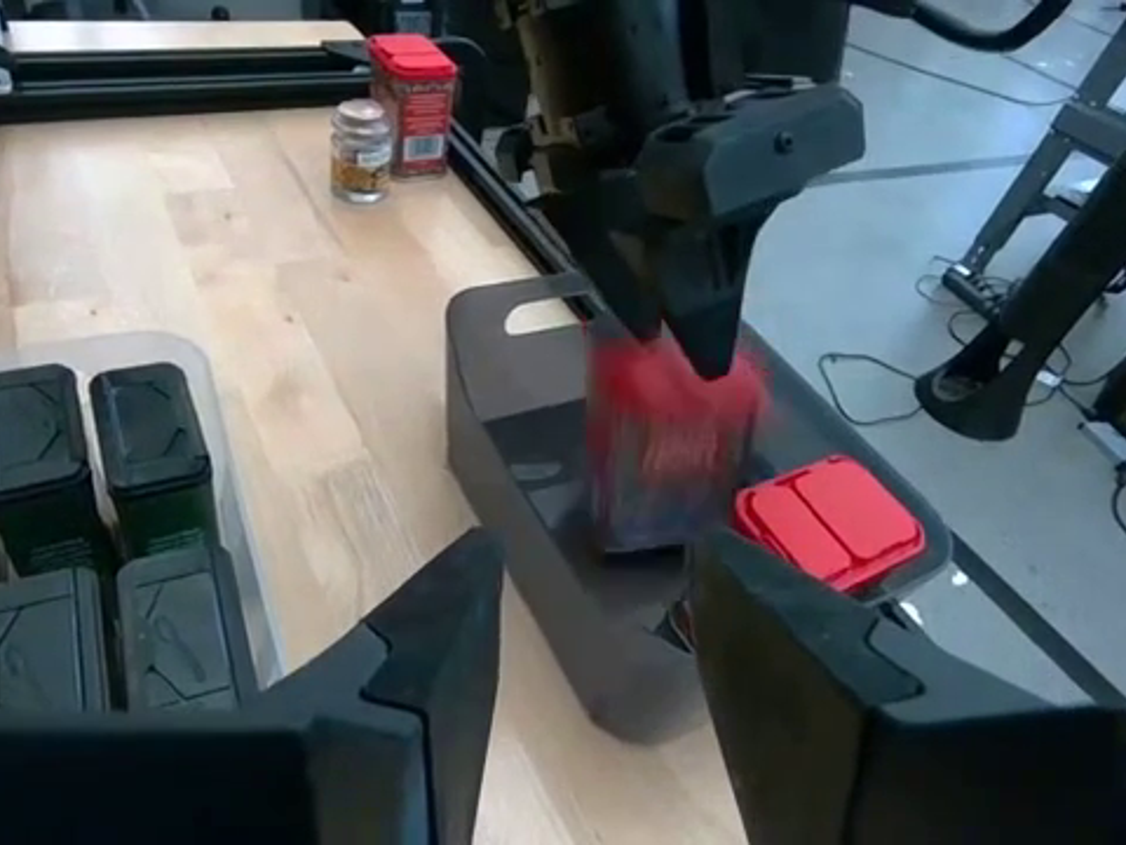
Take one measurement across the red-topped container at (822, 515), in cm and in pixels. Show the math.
Physical span ≈ 5.5 cm
Opposite edges: (771, 481), (908, 562)
Span in the image = sqrt((908 - 771)^2 + (562 - 481)^2) = 159 px
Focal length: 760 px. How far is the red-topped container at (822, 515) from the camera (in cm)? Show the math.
Depth = focal length * physical span / span in the image = 760 * 5.5 / 159 = 26.3 cm
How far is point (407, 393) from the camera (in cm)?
40.5
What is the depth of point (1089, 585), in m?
1.595
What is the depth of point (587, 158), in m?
0.263
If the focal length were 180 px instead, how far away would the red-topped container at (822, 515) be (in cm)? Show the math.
Depth = focal length * physical span / span in the image = 180 * 5.5 / 159 = 6.2 cm
